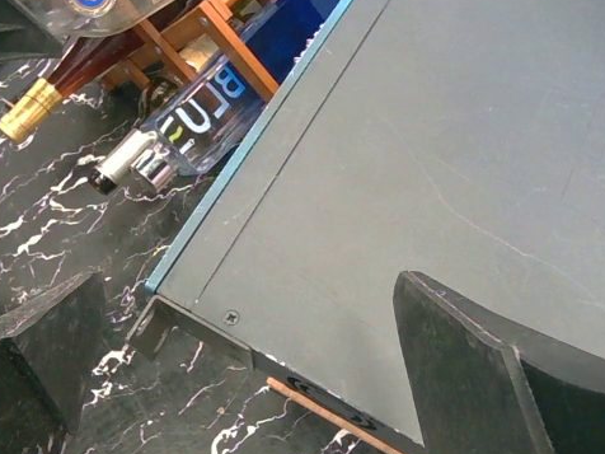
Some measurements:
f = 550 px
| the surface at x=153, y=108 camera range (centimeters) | 53.9 |
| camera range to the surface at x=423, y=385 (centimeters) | 12.7 |
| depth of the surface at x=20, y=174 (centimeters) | 62.8 |
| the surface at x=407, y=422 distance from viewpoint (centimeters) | 18.7 |
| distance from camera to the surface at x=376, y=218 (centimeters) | 21.8 |
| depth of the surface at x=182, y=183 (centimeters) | 61.1 |
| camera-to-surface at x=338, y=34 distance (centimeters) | 25.6 |
